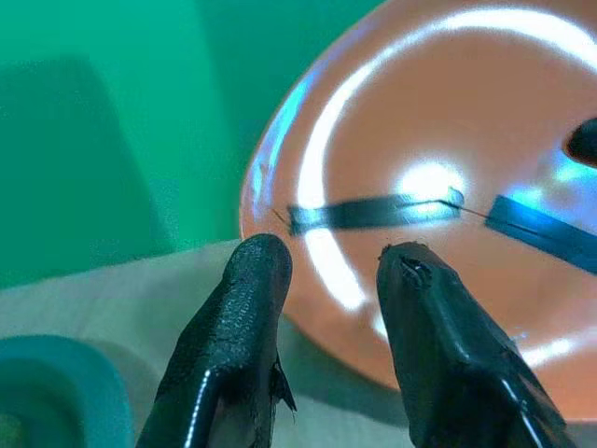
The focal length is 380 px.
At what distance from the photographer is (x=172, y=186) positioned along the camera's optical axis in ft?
1.049

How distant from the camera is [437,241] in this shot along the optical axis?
0.593ft

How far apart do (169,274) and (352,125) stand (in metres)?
0.204

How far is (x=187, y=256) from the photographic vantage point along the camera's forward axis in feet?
1.116

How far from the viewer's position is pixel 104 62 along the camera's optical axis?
0.268 metres

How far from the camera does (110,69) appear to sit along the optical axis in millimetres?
270

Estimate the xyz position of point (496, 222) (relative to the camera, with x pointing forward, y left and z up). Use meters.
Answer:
(0.176, -0.092, 0.001)

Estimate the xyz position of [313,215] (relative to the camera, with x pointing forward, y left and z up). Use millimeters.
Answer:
(204, -8, 5)

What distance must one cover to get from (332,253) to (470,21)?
0.137m

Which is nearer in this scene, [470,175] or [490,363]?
[490,363]

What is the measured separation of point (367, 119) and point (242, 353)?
0.172 meters

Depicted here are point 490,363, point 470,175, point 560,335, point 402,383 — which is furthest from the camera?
point 470,175

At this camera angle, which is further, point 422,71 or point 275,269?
point 422,71

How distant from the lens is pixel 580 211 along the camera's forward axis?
0.543 ft

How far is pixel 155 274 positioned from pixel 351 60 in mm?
234

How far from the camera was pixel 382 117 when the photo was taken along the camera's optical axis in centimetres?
20.6

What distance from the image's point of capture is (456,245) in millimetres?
178

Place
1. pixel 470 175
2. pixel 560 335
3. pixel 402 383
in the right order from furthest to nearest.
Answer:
pixel 470 175, pixel 560 335, pixel 402 383

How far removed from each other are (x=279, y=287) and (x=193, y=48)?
241mm

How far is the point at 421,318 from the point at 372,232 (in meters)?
0.126

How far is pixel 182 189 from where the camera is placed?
32.1cm

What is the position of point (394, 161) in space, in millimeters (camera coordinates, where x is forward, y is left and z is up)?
(202, -50, 34)

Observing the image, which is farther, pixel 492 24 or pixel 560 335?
pixel 492 24
